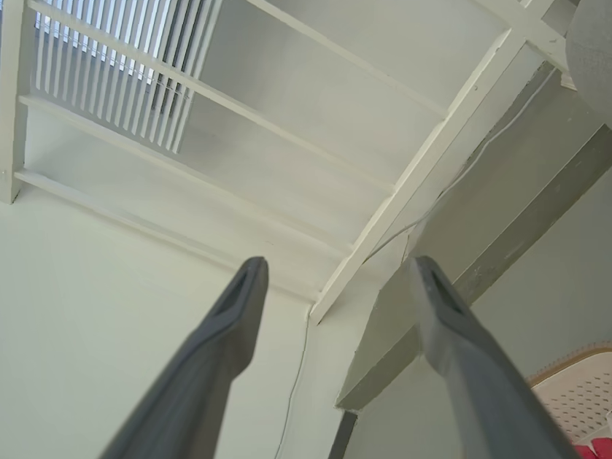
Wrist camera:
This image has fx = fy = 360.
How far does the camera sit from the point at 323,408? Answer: It's 99.6 cm away.
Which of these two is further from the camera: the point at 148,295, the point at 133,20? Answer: The point at 148,295.
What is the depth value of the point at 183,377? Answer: Its depth is about 7.0 cm.
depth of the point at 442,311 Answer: 8.5 cm, roughly.
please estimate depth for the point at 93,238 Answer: The camera is 91.6 cm from the point at 93,238.
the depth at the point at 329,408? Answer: 100.1 cm from the camera.
